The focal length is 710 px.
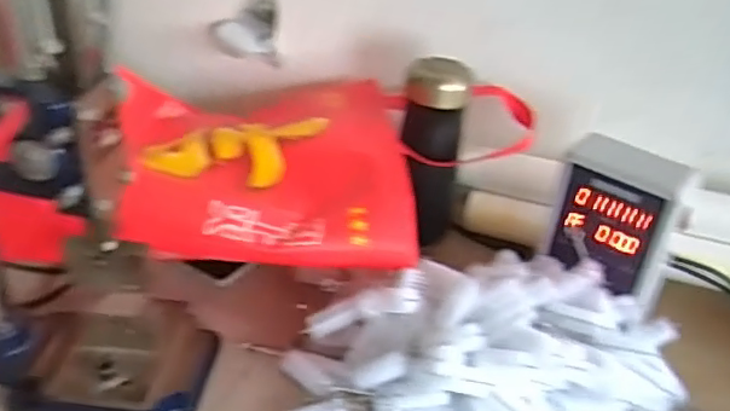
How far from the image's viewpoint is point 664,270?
0.656 meters

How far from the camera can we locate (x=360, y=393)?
22.26 inches

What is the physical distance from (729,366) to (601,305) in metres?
0.239

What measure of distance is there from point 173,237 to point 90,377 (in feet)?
0.419

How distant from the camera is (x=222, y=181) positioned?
69.4 cm

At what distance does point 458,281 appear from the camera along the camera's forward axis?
58.8cm

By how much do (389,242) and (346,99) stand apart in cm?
25.8

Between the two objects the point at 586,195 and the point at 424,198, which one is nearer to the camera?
the point at 586,195

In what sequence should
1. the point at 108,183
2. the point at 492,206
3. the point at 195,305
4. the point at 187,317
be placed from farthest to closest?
the point at 492,206, the point at 195,305, the point at 187,317, the point at 108,183

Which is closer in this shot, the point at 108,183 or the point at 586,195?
the point at 108,183

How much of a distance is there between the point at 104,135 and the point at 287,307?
0.972 feet

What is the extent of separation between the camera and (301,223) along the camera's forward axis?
2.095ft

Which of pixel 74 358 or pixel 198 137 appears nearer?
pixel 74 358

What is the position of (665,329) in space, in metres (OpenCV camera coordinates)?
(0.256, 0.106, 0.604)

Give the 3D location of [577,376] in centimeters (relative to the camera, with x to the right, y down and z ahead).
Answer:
(16.9, 13.6, 56.5)

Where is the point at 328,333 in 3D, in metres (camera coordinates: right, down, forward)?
(-0.031, 0.107, 0.592)

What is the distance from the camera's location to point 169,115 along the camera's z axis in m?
0.902

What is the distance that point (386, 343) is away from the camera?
560 millimetres

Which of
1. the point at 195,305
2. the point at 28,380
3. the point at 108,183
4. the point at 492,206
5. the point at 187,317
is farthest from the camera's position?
the point at 492,206

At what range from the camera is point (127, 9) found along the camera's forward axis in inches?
35.90

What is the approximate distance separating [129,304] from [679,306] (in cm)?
60.9

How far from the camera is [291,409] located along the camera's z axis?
1.945 feet

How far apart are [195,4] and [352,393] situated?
57.6cm
